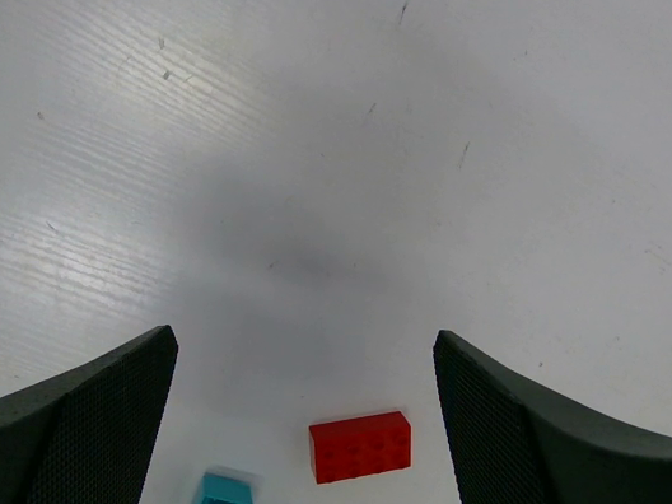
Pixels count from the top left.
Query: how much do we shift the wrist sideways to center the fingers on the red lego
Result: 3.6 cm right.
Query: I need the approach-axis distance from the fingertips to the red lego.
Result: 3.7 cm.
